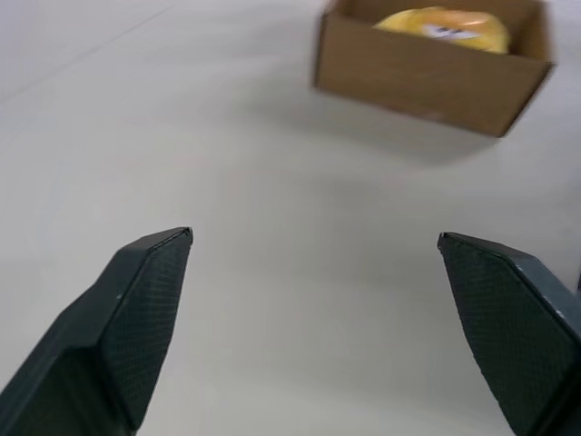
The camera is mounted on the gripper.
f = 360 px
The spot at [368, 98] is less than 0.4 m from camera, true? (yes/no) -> Yes
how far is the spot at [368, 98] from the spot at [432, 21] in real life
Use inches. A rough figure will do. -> 3
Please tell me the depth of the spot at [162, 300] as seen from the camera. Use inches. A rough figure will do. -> 3
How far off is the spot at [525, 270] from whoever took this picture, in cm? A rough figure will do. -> 7
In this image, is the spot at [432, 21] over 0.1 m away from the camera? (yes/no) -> Yes
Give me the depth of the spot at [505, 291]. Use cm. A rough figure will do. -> 7
